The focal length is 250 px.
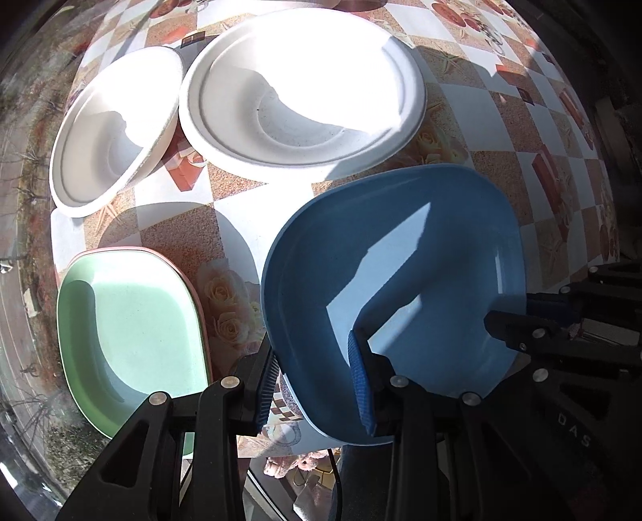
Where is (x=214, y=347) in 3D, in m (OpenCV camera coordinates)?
(-0.076, 0.056, 0.165)

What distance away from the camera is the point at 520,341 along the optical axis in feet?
0.312

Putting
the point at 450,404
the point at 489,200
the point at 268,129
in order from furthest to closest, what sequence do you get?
the point at 268,129 > the point at 489,200 > the point at 450,404

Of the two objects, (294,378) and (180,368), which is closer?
(294,378)

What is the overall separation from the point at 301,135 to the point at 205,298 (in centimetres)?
13.0

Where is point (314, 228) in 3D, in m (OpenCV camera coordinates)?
(-0.001, -0.020, 0.111)

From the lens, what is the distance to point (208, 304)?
0.163m

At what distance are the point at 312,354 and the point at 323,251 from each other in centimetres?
5.3

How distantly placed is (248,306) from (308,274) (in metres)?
0.066

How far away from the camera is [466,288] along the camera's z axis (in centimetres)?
12.9

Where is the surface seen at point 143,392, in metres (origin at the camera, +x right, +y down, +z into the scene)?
(-0.153, 0.106, 0.160)

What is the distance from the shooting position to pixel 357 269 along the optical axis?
12.5cm

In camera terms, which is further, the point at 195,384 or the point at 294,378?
the point at 195,384

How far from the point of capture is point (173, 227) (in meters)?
0.158

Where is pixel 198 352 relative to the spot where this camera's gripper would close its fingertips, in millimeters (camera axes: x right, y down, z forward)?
(-84, 22, 23)

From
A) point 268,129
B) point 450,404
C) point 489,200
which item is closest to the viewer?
point 450,404

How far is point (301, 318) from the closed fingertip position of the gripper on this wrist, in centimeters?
1.7

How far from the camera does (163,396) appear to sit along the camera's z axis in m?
0.064

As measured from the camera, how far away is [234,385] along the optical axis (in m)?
0.073

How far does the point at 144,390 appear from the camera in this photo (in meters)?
0.159

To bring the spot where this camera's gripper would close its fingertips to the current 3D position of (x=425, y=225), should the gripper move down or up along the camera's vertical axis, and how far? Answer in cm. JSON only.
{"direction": "up", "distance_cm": 5.9}

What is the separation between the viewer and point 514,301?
115 millimetres

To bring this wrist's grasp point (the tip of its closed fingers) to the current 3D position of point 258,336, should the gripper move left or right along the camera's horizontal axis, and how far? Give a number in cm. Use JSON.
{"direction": "left", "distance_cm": 4.1}

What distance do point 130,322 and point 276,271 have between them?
0.479ft

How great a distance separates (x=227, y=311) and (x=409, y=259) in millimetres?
123

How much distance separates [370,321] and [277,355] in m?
0.054
